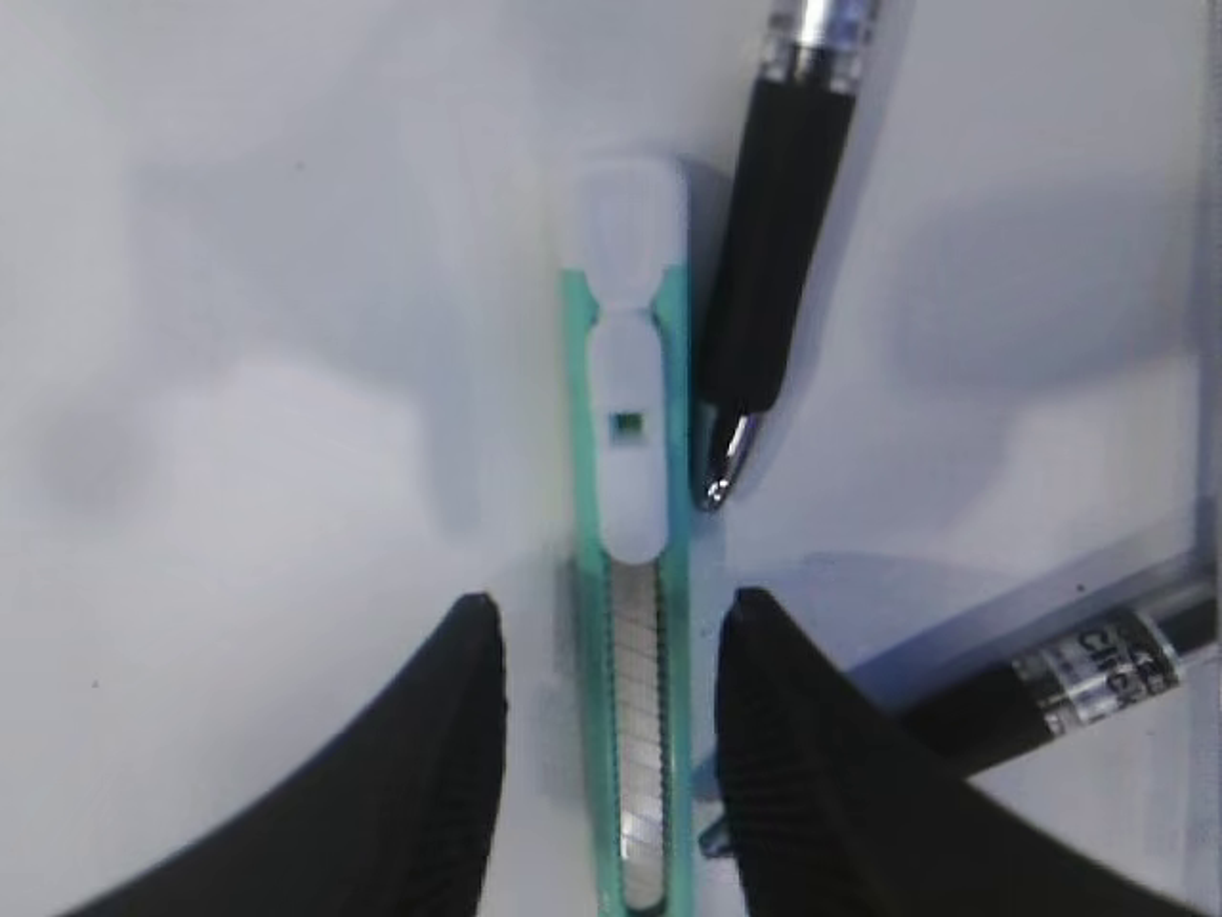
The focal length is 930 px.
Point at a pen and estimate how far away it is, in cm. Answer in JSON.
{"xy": [804, 96], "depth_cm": 10.5}
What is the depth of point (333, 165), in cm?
11.7
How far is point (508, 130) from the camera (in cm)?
11.6
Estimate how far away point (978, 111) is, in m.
0.114
